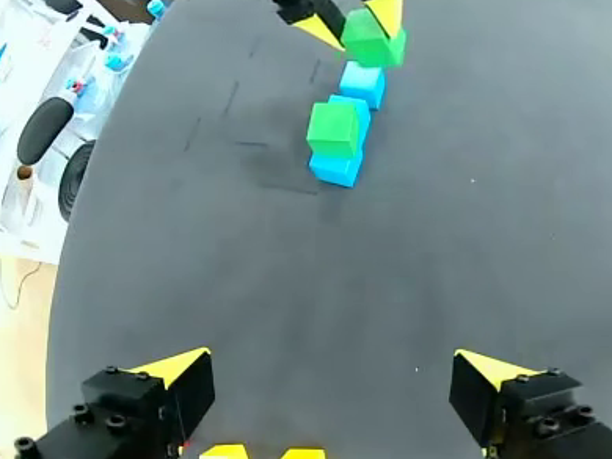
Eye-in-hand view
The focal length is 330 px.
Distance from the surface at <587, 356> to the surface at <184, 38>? Best guess: 56.8 centimeters.
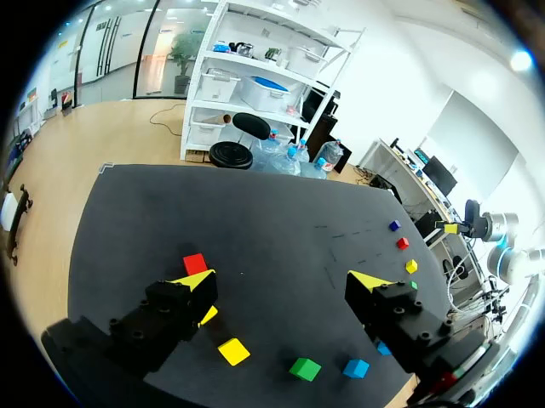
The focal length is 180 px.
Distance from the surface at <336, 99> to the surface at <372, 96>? Best guess: 58.9 centimeters.
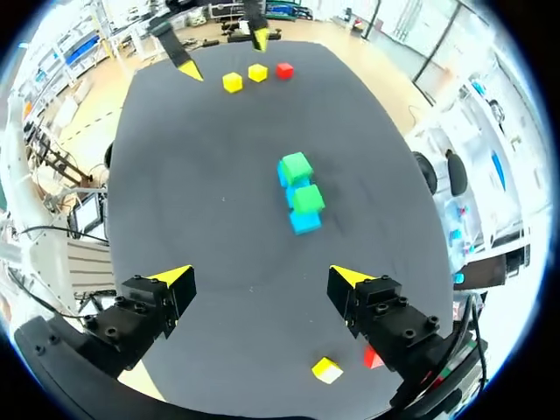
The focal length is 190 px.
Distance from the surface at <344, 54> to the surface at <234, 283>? Best guess: 287.6 centimeters.
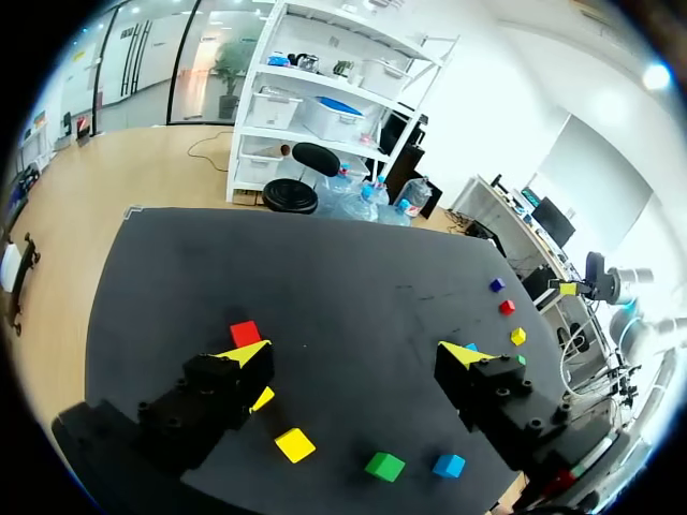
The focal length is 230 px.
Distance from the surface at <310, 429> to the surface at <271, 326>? Best guess: 14.0 centimeters.
